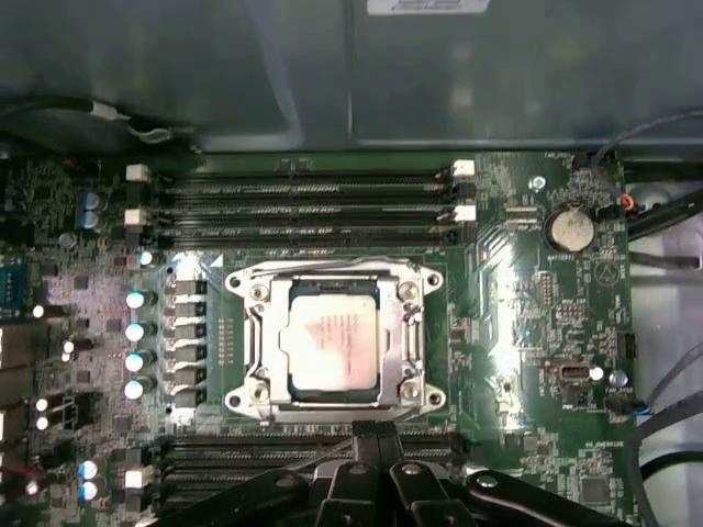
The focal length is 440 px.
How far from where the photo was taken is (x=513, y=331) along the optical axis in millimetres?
207

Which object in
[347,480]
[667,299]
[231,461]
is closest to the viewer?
[347,480]

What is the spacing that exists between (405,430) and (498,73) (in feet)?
0.51

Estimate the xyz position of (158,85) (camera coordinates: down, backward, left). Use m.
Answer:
(-0.064, -0.152, 0.067)

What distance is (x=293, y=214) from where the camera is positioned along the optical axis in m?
0.21

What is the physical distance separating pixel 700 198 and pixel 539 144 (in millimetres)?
90

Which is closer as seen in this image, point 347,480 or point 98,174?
point 347,480

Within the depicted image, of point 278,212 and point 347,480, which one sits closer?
point 347,480

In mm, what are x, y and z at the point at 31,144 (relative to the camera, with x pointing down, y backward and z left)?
(-51, -179, 132)

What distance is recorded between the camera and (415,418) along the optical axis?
0.670ft

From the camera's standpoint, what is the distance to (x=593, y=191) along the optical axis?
8.33 inches

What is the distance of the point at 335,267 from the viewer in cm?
20.6

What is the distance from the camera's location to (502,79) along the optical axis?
0.483 feet

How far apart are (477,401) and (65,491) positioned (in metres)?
0.20

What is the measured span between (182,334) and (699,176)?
274 millimetres

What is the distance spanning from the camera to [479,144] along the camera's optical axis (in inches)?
8.15

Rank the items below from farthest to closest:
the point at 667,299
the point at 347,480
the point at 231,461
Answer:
1. the point at 667,299
2. the point at 231,461
3. the point at 347,480

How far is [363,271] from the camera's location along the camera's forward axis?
0.673 ft

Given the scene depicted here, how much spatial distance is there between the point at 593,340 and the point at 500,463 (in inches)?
2.90

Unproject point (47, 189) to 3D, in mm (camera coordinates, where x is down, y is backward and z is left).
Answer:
(-38, -211, 147)

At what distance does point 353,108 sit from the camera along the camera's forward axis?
169 mm

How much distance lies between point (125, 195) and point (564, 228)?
0.21 m
